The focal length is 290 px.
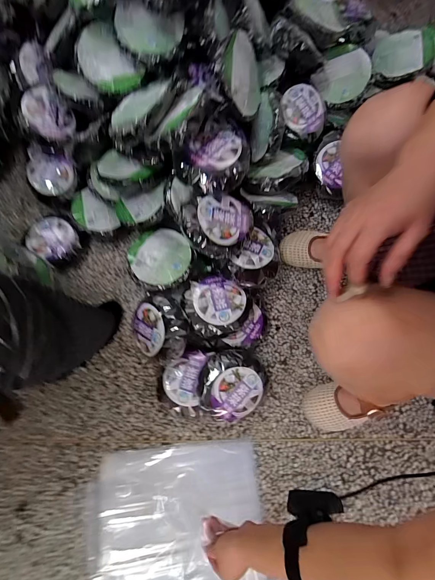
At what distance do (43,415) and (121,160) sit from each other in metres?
0.63

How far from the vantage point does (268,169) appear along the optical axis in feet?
2.38

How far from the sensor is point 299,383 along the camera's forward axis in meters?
0.71

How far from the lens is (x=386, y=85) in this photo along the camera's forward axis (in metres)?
0.83

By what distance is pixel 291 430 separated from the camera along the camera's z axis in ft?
2.24

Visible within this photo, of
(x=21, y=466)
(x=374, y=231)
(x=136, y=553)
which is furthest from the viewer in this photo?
(x=21, y=466)

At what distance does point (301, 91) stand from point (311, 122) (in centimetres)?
8.4

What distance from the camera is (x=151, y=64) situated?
25.81 inches

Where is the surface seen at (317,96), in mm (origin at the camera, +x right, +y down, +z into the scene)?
(254, -493, 743)

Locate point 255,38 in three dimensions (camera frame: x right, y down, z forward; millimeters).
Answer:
(83, -560, 649)

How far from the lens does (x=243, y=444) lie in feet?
2.22

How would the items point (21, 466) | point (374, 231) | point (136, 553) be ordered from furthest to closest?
1. point (21, 466)
2. point (136, 553)
3. point (374, 231)

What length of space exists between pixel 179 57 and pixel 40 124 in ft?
1.24

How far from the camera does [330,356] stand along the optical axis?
12.68 inches

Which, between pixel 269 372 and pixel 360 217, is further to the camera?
pixel 269 372

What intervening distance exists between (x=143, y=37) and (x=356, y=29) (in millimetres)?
589

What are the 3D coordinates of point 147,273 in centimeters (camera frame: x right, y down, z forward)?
(-16.5, -3.8, 68.7)

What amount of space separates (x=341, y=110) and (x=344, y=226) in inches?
26.99

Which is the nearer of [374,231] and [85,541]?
[374,231]

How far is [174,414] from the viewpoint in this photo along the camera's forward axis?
0.69 metres

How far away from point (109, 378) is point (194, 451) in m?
0.27

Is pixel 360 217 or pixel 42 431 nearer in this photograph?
pixel 360 217

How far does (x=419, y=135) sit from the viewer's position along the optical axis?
30.5cm
